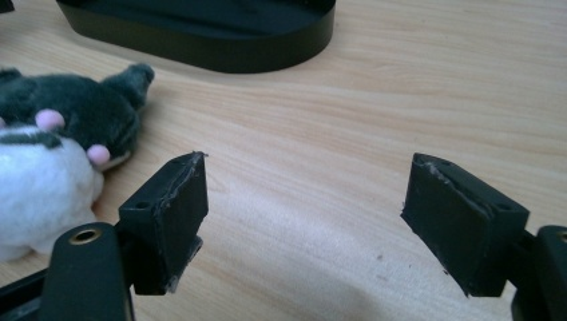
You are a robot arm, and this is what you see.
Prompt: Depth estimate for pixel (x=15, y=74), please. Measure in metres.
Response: Approx. 0.178m

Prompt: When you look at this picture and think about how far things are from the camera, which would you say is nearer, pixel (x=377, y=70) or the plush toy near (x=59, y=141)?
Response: The plush toy near (x=59, y=141)

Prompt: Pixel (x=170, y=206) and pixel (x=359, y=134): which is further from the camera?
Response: Pixel (x=359, y=134)

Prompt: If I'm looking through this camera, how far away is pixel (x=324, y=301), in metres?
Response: Approx. 0.121m

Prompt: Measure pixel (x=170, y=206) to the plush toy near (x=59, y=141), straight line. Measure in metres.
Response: Approx. 0.093m

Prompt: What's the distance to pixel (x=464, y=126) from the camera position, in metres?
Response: Approx. 0.185m

